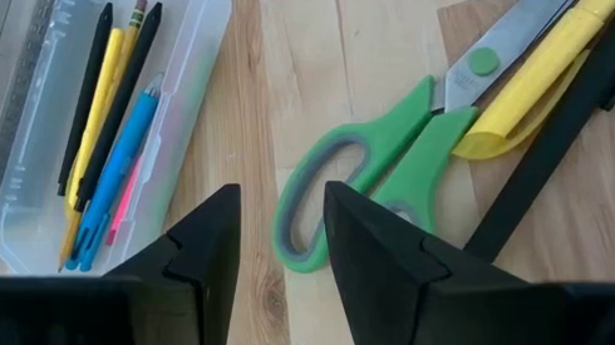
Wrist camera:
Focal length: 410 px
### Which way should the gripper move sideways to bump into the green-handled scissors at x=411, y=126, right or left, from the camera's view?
right

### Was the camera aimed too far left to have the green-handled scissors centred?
yes

